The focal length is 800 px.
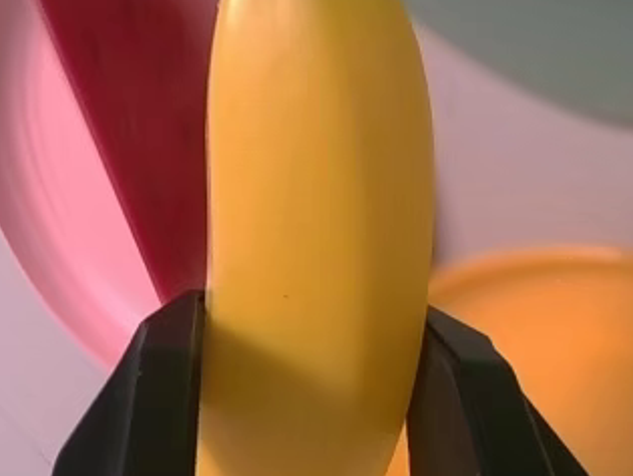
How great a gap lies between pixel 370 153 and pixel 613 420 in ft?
0.510

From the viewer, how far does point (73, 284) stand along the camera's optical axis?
0.334 m

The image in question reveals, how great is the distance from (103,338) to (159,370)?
0.241 metres

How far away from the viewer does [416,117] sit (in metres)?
0.107

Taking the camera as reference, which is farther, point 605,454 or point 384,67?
point 605,454

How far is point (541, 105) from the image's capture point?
0.679 ft

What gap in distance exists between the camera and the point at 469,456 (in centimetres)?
9.6

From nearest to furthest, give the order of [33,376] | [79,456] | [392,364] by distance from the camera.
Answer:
1. [79,456]
2. [392,364]
3. [33,376]

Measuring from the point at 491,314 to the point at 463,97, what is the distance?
6.1 centimetres

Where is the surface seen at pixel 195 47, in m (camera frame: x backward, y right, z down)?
(-0.220, -0.034, -0.052)

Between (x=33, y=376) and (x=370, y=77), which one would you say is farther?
(x=33, y=376)

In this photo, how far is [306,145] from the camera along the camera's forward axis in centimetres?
10.2

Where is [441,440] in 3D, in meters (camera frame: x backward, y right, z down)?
(-0.109, 0.017, 0.028)

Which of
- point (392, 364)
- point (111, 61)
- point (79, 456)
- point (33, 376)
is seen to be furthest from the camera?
point (33, 376)

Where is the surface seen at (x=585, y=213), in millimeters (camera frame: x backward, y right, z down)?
(-212, 68, -6)

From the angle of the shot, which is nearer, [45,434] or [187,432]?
[187,432]

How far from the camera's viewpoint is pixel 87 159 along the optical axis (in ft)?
1.016

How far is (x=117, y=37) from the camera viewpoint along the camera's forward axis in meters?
0.207

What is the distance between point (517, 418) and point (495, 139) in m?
0.129

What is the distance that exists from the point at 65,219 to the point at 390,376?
9.54 inches

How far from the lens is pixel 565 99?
20.3 cm

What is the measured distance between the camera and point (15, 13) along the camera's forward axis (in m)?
0.290
